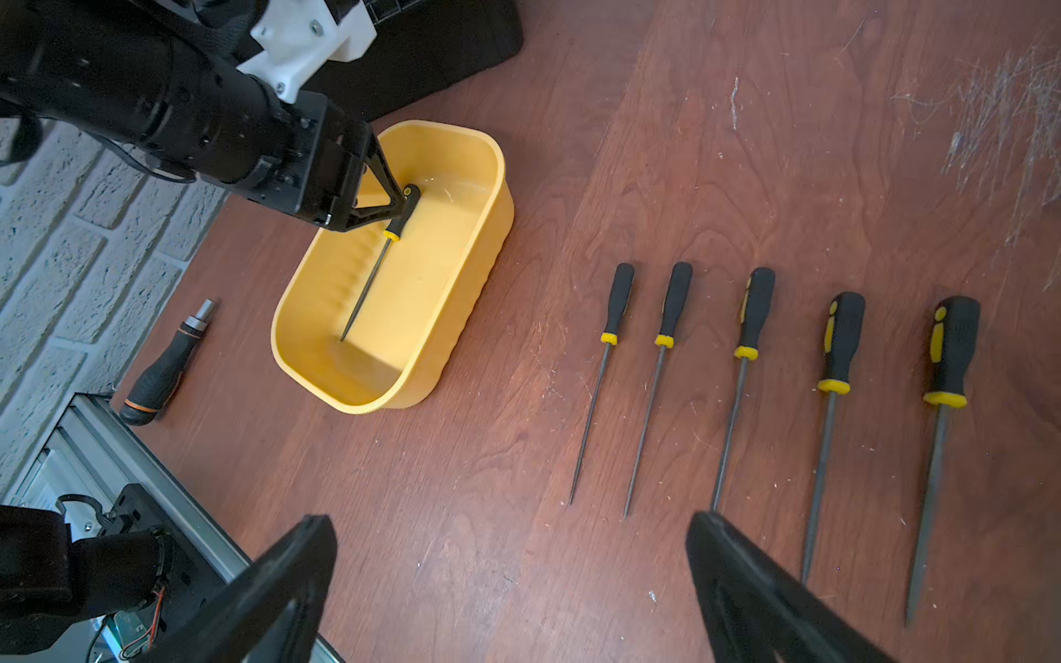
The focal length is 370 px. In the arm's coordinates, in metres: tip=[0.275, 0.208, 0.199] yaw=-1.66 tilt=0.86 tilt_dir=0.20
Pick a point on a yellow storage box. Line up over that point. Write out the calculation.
Yellow storage box: at (370, 371)
Where the gripper would land: (599, 496)
Gap right in the picture ≈ -0.211 m
Gap up in the picture ≈ 0.098 m
Picture right, in the arm's axes = (cos(yaw), sin(yaw)) = (cos(-1.66), sin(-1.66)) = (-0.089, -0.996)
Picture up, in the arm's axes = (-sin(yaw), cos(yaw)) = (0.996, -0.089)
Move = gap right · picture right + gap up · picture up = -0.211 · (-0.089, -0.996) + 0.098 · (0.996, -0.089) = (0.116, 0.201) m
Goal = tip + move = (0.275, 0.208) + (0.116, 0.201) = (0.391, 0.409) m
Length of the move = √(0.116² + 0.201²) = 0.232 m
Already lined up (within 0.02 m)? 0.232 ≥ 0.02, so no
